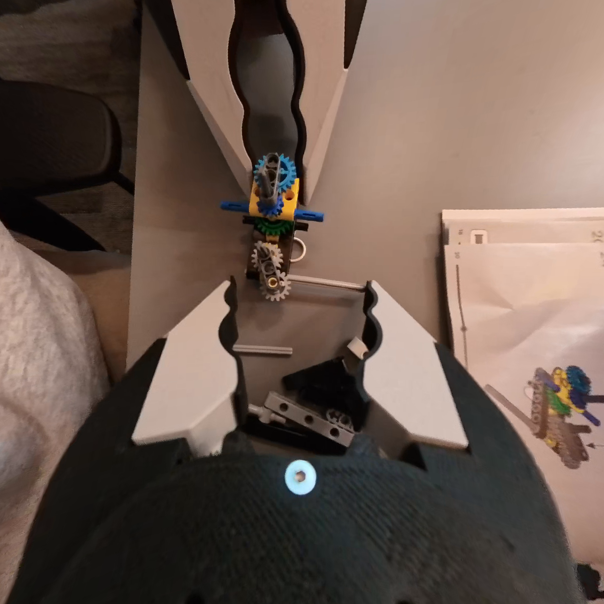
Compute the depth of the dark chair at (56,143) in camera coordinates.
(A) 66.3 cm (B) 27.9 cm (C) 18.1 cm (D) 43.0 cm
(C)
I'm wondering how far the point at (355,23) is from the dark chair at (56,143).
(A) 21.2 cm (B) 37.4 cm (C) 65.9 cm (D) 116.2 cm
(A)
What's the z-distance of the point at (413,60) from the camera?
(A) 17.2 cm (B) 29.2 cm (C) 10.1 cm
(A)
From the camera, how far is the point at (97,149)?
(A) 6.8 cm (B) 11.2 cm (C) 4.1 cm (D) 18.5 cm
(D)
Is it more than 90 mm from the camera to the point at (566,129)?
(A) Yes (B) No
(A)
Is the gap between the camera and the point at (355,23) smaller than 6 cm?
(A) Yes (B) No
(B)
